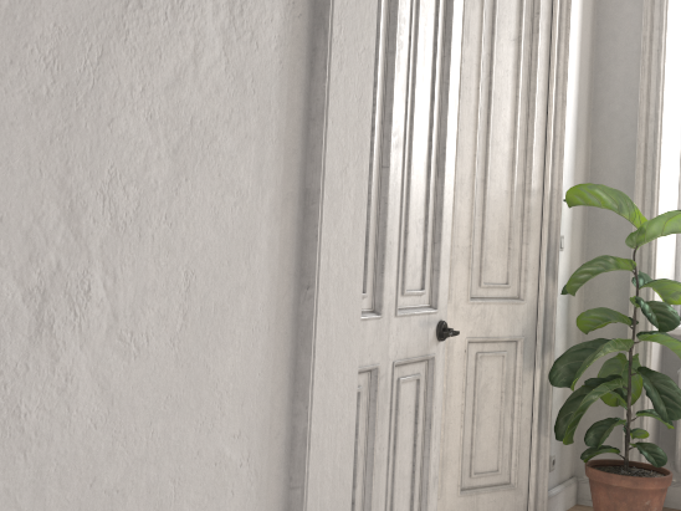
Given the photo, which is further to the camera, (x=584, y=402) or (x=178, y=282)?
(x=584, y=402)

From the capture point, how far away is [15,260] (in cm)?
218

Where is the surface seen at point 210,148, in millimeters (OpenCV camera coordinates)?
(-329, -271, 2768)

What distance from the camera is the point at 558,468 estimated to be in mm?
5636

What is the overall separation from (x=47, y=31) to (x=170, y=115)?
453 mm

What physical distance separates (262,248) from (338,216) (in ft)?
1.46

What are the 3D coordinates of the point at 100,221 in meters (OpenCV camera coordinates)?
(-0.53, -0.07, 2.41)

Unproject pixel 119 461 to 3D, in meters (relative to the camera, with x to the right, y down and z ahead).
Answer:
(-0.51, 0.47, 2.52)

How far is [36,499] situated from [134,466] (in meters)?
0.33

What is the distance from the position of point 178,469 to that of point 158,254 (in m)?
0.55

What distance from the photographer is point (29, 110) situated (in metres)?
2.19

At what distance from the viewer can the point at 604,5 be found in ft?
19.1

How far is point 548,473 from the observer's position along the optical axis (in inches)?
209

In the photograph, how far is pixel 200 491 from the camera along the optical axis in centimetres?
282

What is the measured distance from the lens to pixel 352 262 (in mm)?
3502

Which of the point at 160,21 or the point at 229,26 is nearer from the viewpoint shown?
the point at 160,21

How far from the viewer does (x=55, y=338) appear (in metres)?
2.30

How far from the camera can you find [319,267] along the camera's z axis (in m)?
3.28

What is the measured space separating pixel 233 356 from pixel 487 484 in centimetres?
251

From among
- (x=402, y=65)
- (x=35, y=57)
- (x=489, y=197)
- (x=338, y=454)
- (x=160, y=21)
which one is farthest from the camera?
(x=489, y=197)

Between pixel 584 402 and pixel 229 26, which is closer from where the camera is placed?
pixel 229 26

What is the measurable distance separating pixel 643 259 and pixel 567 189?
1.87 feet

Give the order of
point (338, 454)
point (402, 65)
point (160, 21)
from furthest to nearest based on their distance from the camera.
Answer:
1. point (402, 65)
2. point (338, 454)
3. point (160, 21)
